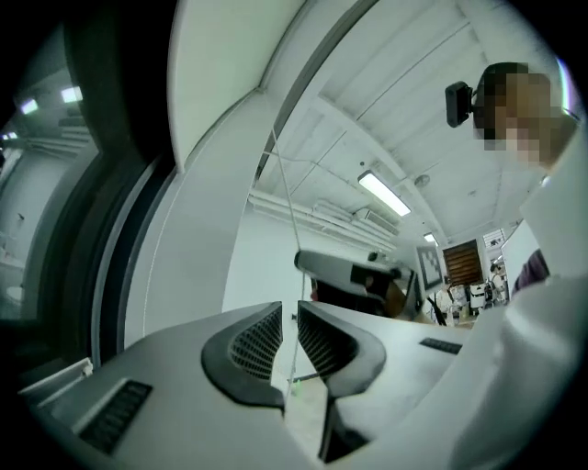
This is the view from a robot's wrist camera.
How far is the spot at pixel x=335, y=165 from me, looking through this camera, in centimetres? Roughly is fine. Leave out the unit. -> 165
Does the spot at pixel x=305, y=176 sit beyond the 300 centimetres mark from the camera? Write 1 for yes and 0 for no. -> 0
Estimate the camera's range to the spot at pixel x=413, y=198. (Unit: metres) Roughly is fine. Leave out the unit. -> 1.92
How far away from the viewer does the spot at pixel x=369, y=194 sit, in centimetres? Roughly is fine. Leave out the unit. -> 204
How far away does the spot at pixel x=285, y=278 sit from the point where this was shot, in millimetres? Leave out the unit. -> 2140
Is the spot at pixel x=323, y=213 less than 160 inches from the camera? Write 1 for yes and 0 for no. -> 1
